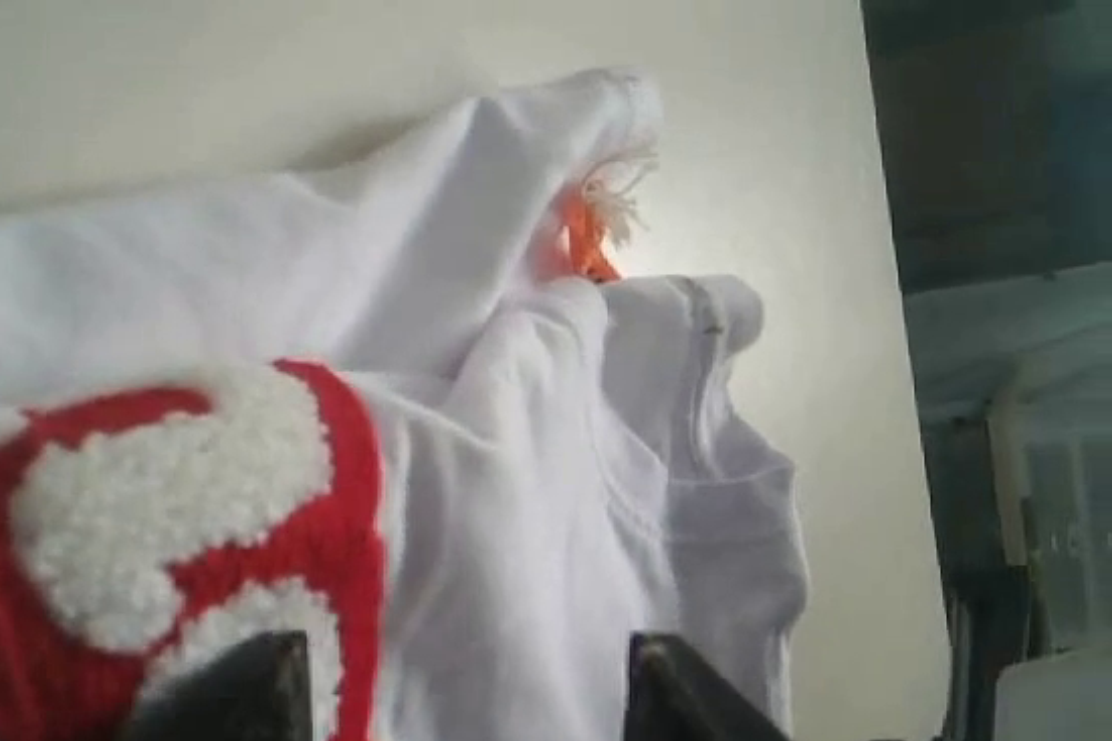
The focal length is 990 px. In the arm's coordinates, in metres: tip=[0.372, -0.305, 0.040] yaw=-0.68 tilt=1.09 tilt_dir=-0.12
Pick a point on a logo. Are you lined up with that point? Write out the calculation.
Logo: pixel (162, 525)
Going straight down, the gripper lands at: (345, 694)
Error right in the image ≈ -0.036 m
Error up in the image ≈ 0.020 m
Image right, in the arm's axes = (cos(yaw), sin(yaw)) = (cos(-0.68), sin(-0.68)) = (0.778, -0.629)
Image up, in the arm's axes = (-sin(yaw), cos(yaw)) = (0.629, 0.778)
Move = error right × image right + error up × image up = -0.036 × (0.778, -0.629) + 0.020 × (0.629, 0.778) = (-0.015, 0.038) m
Goal = tip + move = (0.372, -0.305) + (-0.015, 0.038) = (0.357, -0.267) m
Distance to move = √((-0.015)² + 0.038²) = 0.041 m
Lined up (within 0.02 m)? 0.041 ≥ 0.02, so no
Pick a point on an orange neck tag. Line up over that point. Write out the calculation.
Orange neck tag: pixel (588, 227)
Going straight down, the gripper lands at: (345, 694)
Error right in the image ≈ 0.116 m
Error up in the image ≈ 0.101 m
Image right, in the arm's axes = (cos(yaw), sin(yaw)) = (cos(-0.68), sin(-0.68)) = (0.778, -0.629)
Image up, in the arm's axes = (-sin(yaw), cos(yaw)) = (0.629, 0.778)
Move = error right × image right + error up × image up = 0.116 × (0.778, -0.629) + 0.101 × (0.629, 0.778) = (0.154, 0.006) m
Goal = tip + move = (0.372, -0.305) + (0.154, 0.006) = (0.526, -0.299) m
Distance to move = √(0.154² + 0.006²) = 0.154 m
Lined up before the move (within 0.02 m)? 0.154 ≥ 0.02, so no
